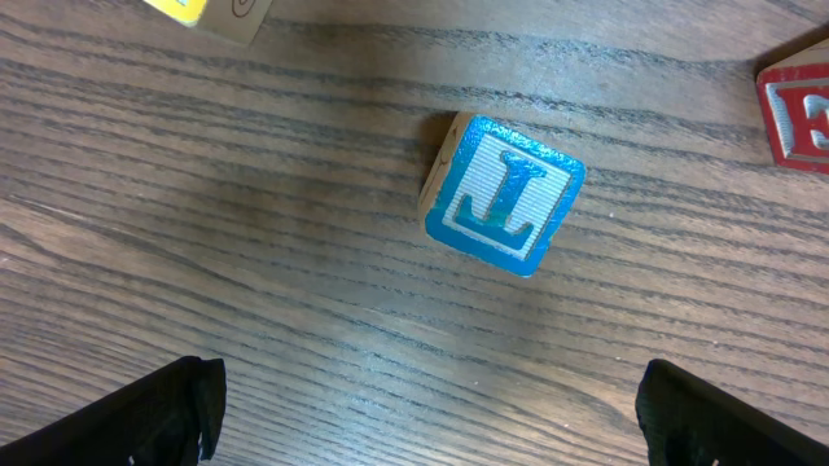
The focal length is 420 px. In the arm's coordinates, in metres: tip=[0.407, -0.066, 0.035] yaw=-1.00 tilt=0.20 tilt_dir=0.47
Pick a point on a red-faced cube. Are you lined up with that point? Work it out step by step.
Red-faced cube: pixel (797, 117)
Spot straight below the gripper: (410, 306)
Offset right in the picture ~ 0.101 m
Offset up in the picture ~ 0.060 m
Picture right, in the arm's axes = (cos(yaw), sin(yaw)) = (cos(-1.00), sin(-1.00)) = (0.540, -0.841)
Picture up, in the arm's axes = (-sin(yaw), cos(yaw)) = (0.841, 0.540)
Move = offset right * picture right + offset up * picture up = 0.101 * (0.540, -0.841) + 0.060 * (0.841, 0.540) = (0.105, -0.053) m
New position = tip + move = (0.407, -0.066) + (0.105, -0.053) = (0.512, -0.119) m
Length of the move = sqrt(0.105**2 + (-0.053)**2) = 0.118 m
Lined up (within 0.02 m)? 0.118 >= 0.02, so no
